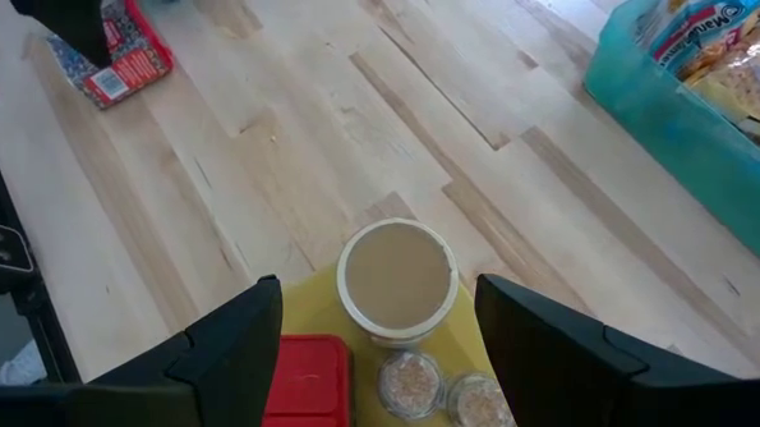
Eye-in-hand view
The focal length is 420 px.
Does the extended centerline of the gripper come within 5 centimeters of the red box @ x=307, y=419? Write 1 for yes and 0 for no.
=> 0
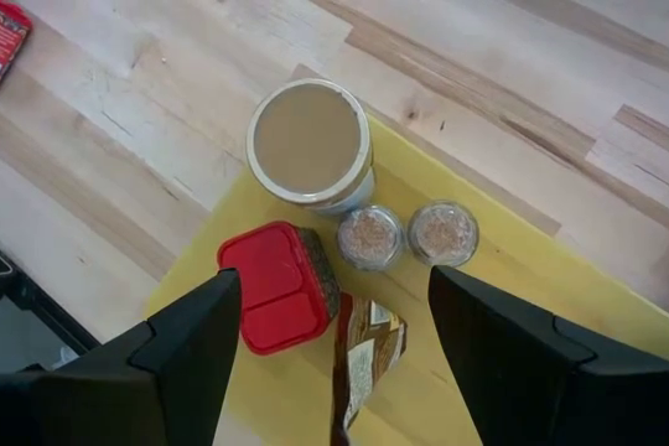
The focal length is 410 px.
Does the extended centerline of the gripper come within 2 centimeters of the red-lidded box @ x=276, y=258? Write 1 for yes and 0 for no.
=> 0
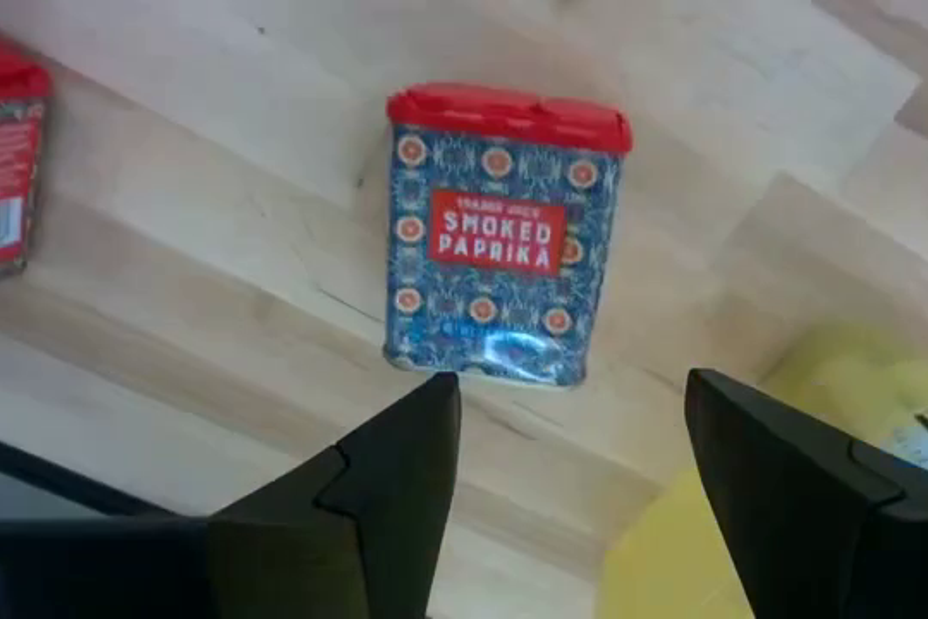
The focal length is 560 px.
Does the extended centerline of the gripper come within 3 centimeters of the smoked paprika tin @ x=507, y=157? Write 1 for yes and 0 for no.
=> 0
